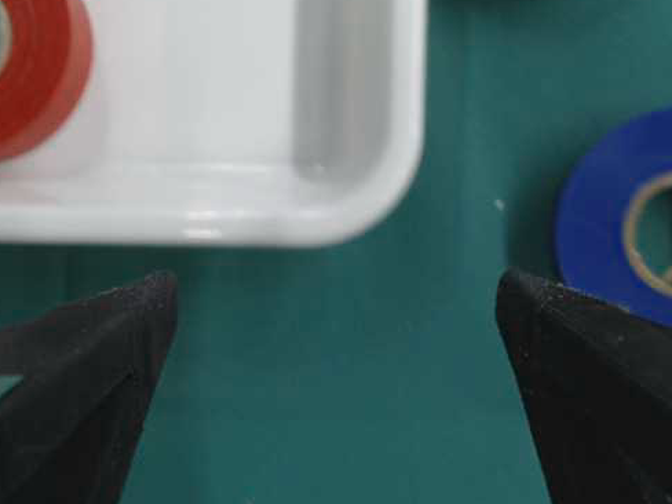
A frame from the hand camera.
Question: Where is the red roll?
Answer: The red roll is in the white tray.

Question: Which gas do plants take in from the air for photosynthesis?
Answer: Carbon dioxide

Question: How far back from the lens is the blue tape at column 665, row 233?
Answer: about 268 mm

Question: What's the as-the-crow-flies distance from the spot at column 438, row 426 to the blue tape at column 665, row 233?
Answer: about 90 mm

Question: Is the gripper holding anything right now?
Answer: No, the gripper's jaws are open with nothing between them.

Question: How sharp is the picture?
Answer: The picture is rather soft and blurry, especially around the tray.

